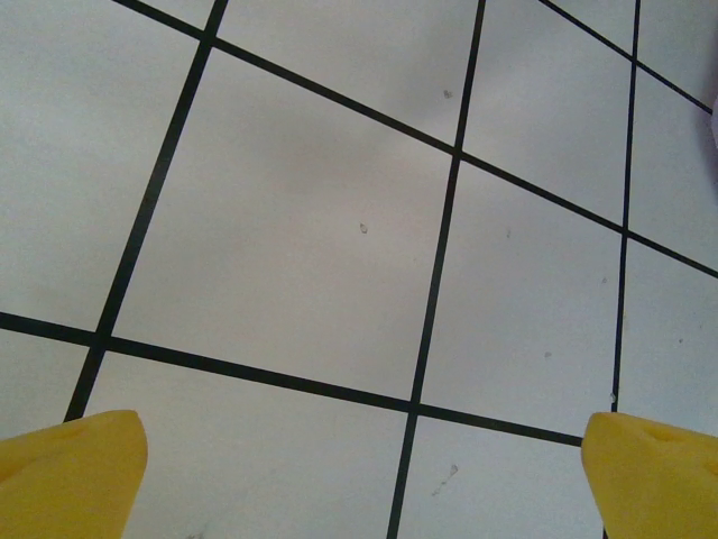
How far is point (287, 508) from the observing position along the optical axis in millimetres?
132

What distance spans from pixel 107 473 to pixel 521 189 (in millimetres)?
175

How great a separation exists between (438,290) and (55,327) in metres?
0.120

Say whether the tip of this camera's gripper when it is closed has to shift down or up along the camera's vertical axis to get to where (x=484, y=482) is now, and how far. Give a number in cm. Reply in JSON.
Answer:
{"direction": "down", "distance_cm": 4.2}

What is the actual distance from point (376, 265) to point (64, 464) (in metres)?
0.107

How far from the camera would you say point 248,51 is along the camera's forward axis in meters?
0.149

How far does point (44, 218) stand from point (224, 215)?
4.7 centimetres

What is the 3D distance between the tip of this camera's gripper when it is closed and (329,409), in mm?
50

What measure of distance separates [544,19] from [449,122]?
0.292ft

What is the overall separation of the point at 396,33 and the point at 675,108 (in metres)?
0.179

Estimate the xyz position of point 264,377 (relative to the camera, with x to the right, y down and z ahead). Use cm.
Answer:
(-2.8, 3.2, 13.5)

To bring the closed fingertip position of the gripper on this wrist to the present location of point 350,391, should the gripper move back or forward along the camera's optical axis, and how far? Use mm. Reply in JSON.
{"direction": "forward", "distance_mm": 52}

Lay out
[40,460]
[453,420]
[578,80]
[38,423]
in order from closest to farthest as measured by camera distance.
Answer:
[40,460] < [38,423] < [453,420] < [578,80]

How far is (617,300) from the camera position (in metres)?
0.203

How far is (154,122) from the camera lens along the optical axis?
0.134m

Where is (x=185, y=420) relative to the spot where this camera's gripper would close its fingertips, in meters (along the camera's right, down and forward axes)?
(-0.050, 0.008, 0.031)

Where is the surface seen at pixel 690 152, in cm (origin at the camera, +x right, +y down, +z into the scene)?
(18.7, -6.7, 24.6)

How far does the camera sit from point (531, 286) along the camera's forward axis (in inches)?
7.23

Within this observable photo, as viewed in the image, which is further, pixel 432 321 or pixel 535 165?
pixel 535 165

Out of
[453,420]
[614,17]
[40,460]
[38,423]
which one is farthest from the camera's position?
[614,17]

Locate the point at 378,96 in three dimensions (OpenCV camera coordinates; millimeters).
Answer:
(8, -67, 168)

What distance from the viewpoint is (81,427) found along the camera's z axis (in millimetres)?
82

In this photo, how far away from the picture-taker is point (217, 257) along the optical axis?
135 millimetres

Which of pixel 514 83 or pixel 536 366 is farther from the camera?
pixel 514 83

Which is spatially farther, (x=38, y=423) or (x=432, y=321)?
(x=432, y=321)

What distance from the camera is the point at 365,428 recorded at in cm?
14.5

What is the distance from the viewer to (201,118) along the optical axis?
0.457ft
